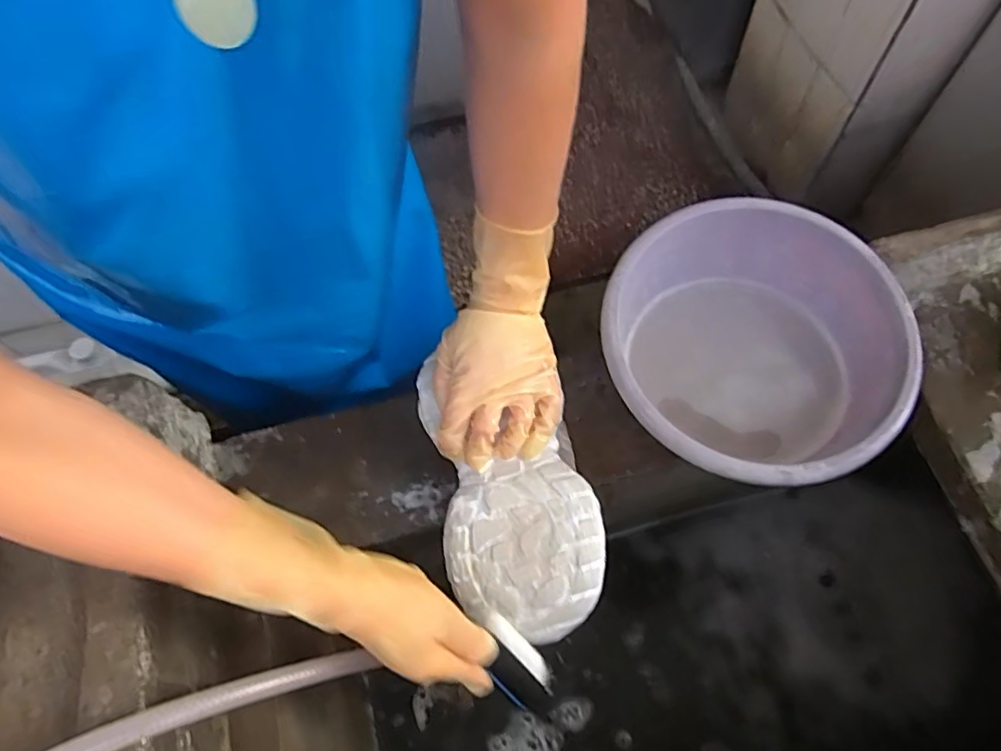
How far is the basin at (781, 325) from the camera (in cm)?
52.7
